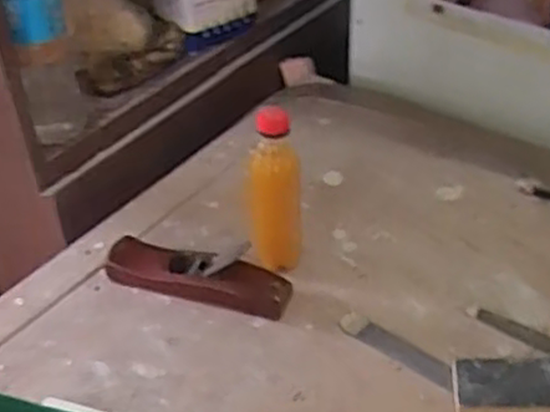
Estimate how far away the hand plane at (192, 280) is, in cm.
79.6
